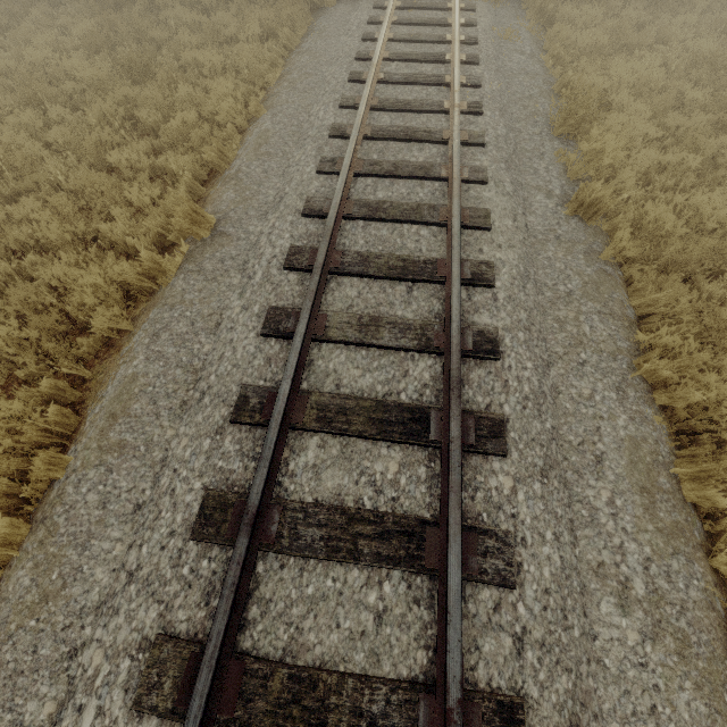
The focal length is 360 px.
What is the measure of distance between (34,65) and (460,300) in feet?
38.4

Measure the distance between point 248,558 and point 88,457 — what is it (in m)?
1.94

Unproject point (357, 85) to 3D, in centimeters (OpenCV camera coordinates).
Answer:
(-12, -524, 686)

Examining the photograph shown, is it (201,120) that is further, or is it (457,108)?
(201,120)

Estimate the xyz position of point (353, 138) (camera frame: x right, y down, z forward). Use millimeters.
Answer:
(-146, -3400, 5480)

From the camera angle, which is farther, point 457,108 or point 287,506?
point 457,108

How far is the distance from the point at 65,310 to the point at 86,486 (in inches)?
120

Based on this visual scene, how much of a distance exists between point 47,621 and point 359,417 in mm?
2828

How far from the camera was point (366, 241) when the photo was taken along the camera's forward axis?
463 centimetres

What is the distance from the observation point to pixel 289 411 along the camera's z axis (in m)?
3.35

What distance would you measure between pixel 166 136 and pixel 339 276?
5.13 metres

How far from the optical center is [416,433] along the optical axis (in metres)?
3.25

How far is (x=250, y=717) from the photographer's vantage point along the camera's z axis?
230cm

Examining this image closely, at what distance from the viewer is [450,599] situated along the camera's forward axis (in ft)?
8.06

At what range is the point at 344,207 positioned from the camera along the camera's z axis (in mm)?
4891

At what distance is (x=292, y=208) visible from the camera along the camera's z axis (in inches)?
197

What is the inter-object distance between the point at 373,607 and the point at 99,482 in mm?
2624

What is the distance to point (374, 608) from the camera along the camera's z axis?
263 centimetres

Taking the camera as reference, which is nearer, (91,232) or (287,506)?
(287,506)

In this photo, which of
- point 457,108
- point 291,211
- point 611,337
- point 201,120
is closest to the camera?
point 611,337

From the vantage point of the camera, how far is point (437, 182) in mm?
5266

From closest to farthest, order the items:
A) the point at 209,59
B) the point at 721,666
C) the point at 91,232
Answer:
the point at 721,666 < the point at 91,232 < the point at 209,59

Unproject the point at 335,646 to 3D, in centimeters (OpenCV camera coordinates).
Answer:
(-19, 196, 252)
